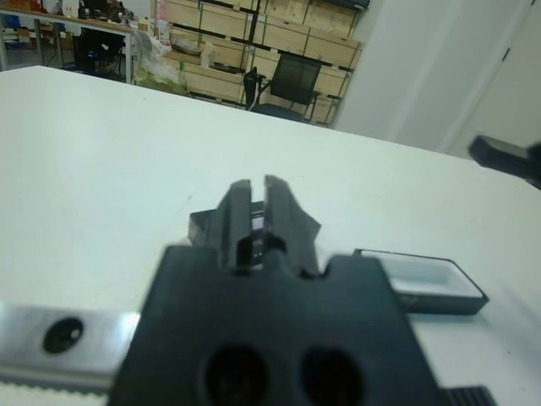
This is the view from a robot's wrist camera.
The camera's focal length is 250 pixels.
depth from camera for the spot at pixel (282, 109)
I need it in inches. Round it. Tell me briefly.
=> The camera sees the spot at pixel (282, 109) at a depth of 89 inches.
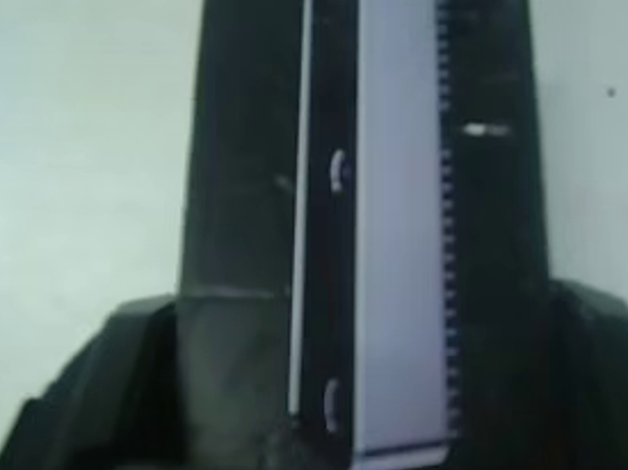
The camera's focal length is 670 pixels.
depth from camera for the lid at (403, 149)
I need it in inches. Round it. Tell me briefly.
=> The camera sees the lid at (403, 149) at a depth of 4 inches.
